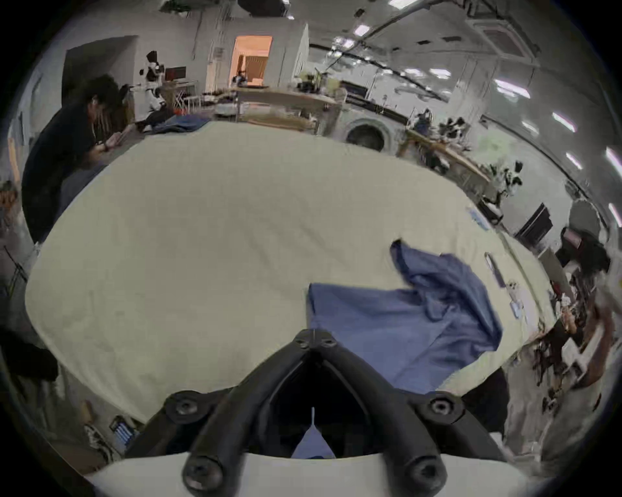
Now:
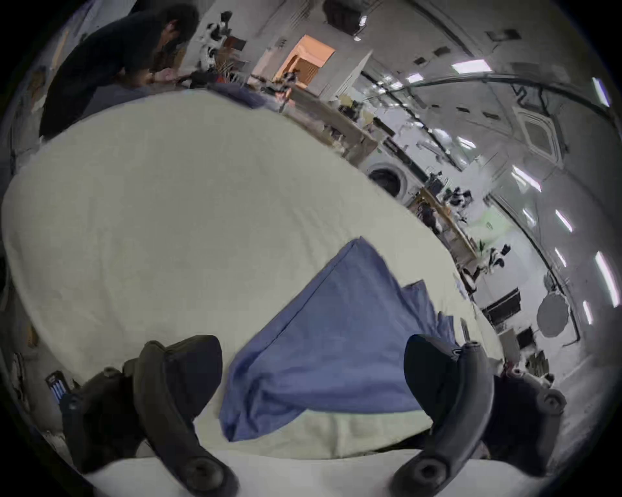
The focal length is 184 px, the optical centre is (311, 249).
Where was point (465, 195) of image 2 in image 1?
[459, 124]
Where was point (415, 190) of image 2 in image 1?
[400, 134]
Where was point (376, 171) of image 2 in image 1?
[352, 131]
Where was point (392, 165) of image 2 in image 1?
[366, 119]
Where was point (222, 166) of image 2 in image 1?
[172, 200]
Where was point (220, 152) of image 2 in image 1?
[170, 188]
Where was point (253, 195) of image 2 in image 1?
[201, 213]
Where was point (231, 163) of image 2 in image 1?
[180, 193]
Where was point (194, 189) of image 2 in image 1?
[152, 230]
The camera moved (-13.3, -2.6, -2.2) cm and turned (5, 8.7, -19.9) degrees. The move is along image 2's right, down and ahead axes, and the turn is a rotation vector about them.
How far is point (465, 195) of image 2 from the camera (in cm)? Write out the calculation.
Match in image 1: (459, 124)
Lens distortion: too large to triangulate
Depth ≈ 342.0 cm
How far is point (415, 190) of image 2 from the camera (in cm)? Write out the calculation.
Match in image 1: (400, 134)
Lens distortion: too large to triangulate
Depth ≈ 151.0 cm
